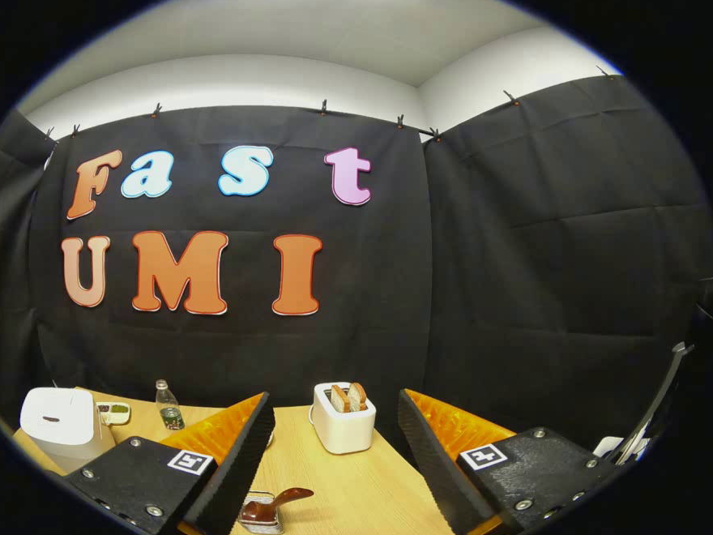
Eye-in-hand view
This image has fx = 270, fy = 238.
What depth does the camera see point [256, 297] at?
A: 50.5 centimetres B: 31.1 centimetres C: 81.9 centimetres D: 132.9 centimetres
C
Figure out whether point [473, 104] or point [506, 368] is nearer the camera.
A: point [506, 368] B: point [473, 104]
A
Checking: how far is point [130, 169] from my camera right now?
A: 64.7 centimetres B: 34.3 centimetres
A
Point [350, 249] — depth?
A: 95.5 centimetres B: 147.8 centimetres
A
